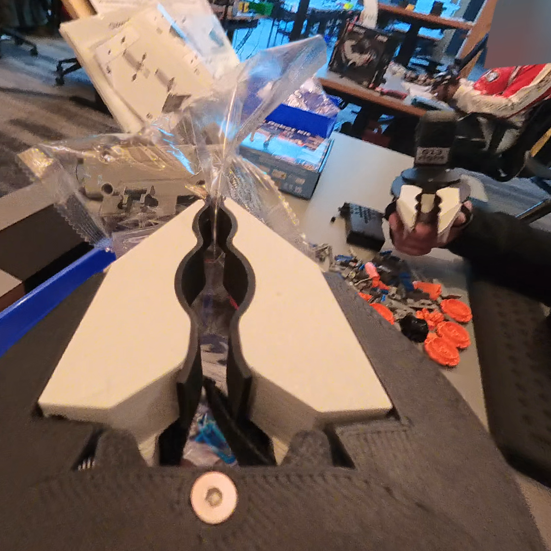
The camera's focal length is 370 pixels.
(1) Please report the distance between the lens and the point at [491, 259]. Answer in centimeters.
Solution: 62.5 centimeters
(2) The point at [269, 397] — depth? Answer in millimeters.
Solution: 71 millimeters
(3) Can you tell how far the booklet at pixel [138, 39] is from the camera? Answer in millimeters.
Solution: 386 millimeters
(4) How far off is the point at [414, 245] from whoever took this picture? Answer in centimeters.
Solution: 56.8 centimeters
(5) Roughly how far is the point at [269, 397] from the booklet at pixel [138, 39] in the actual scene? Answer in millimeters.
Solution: 463 millimeters
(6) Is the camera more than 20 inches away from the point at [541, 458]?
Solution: no
